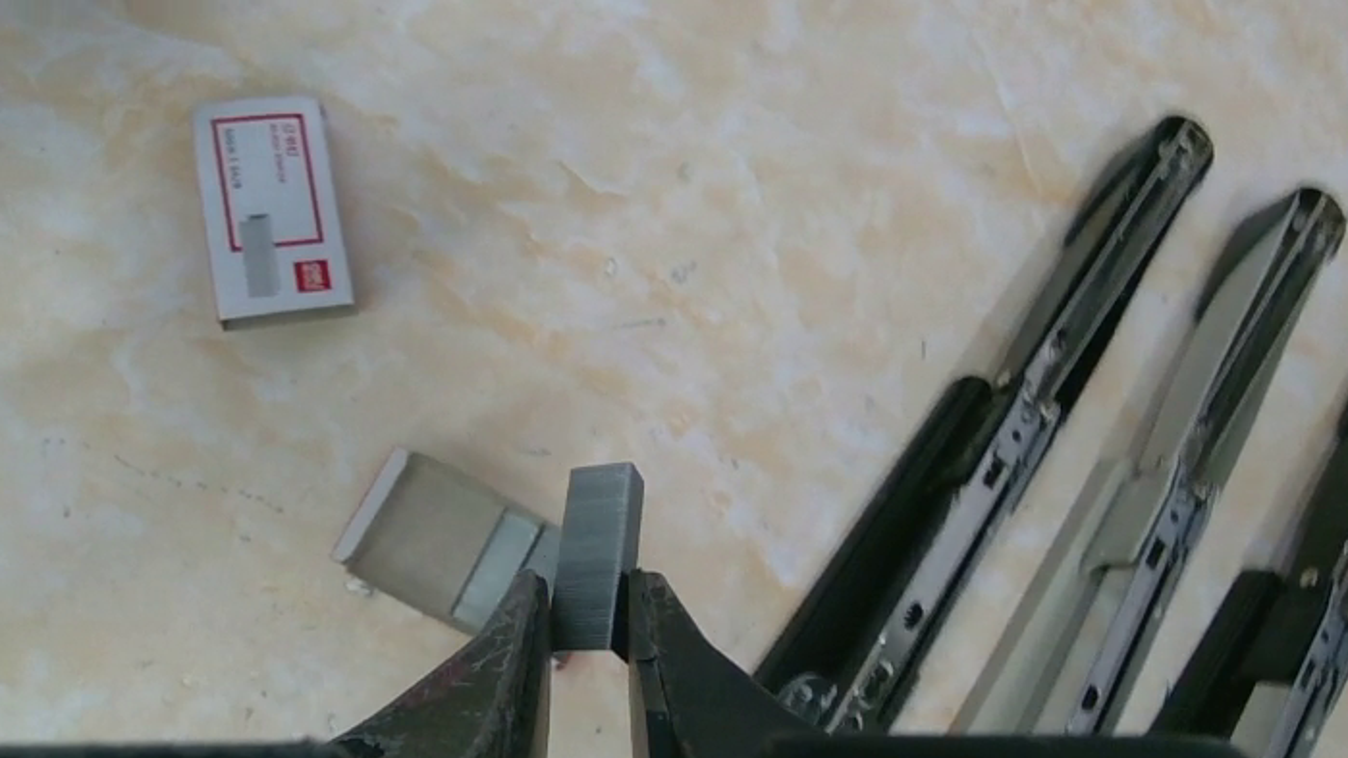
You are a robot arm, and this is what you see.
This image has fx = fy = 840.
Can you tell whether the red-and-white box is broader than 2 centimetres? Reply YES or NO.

YES

